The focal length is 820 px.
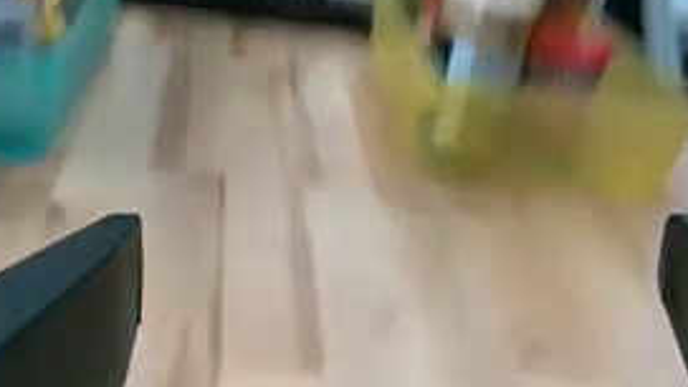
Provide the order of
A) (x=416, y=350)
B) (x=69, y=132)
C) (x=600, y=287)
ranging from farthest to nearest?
(x=69, y=132) > (x=600, y=287) > (x=416, y=350)

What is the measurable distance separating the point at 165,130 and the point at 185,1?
23.7 cm

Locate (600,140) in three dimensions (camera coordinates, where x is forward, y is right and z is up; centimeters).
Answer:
(50.8, 15.9, 3.4)

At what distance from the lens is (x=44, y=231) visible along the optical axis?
0.389m

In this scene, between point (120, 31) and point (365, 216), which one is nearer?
point (365, 216)

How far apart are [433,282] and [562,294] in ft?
0.225

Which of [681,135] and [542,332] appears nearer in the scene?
[542,332]

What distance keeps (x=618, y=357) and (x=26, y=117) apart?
315mm

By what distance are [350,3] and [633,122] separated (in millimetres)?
317

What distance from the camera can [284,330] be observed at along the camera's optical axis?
1.187 ft

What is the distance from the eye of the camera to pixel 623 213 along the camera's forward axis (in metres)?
0.515

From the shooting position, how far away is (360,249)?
1.399ft

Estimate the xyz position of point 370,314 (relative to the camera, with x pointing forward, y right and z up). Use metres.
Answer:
(0.382, 0.012, -0.054)

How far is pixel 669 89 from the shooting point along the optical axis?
540 mm

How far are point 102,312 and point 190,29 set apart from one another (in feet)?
1.971

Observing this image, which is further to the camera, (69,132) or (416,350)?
(69,132)

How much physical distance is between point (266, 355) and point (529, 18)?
0.257 m

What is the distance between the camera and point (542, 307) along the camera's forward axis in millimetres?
411

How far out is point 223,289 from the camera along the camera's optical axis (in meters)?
0.376

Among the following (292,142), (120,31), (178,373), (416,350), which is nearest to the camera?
(178,373)

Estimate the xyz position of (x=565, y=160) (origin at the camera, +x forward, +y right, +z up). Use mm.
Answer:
(515, 138, 21)

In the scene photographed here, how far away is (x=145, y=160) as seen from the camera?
0.464 m

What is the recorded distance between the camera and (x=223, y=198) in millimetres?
444
